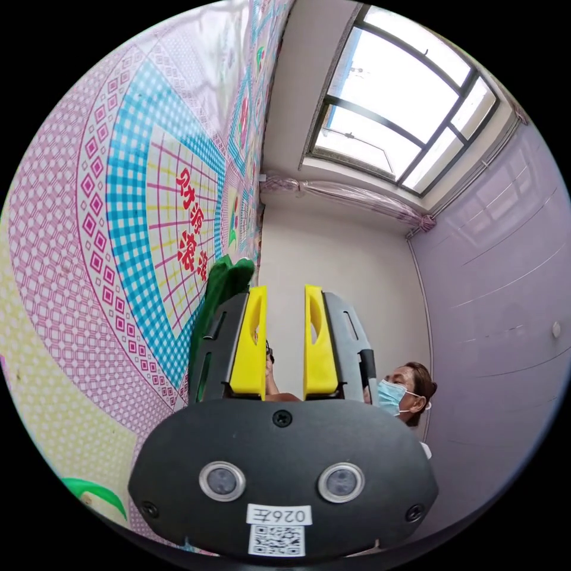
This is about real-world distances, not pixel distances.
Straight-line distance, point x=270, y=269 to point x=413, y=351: 2.18 metres.
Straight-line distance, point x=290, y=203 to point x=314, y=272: 0.92 metres.
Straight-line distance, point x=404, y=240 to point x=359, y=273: 1.33 metres.
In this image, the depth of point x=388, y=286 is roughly 2.02 metres.
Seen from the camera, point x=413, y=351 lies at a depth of 1.85 metres.
